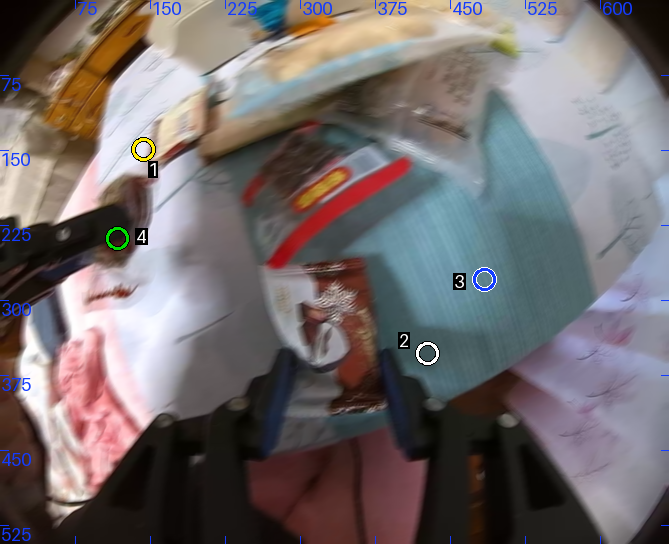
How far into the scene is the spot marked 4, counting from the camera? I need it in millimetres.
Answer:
I'd say 92 mm.
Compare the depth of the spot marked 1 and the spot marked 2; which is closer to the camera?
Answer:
the spot marked 2
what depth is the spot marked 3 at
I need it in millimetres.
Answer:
The camera is 150 mm from the spot marked 3.
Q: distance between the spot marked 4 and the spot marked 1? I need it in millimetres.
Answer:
My estimate is 204 mm.
